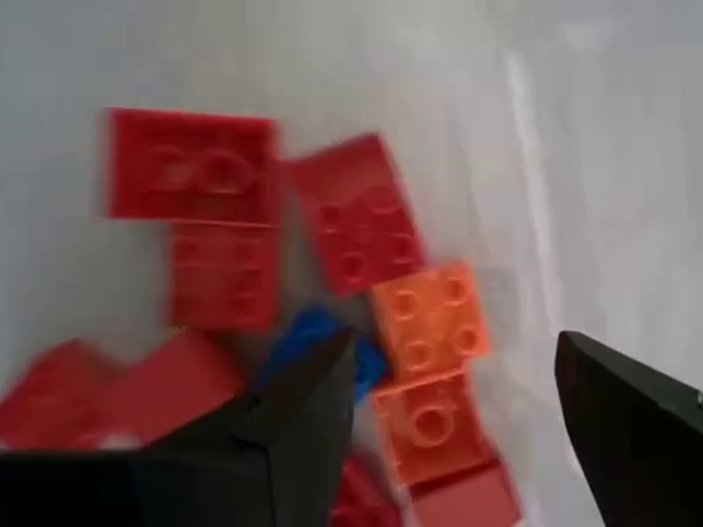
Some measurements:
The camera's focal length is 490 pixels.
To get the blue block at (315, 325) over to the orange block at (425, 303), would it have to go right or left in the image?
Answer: right
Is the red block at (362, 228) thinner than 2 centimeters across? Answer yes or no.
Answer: no
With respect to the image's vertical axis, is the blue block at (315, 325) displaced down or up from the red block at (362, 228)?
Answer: down
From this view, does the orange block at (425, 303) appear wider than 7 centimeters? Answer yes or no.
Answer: no
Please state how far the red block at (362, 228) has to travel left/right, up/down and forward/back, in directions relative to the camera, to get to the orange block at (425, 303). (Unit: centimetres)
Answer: right: 2.0 / down: 2.3 / back: 0.0
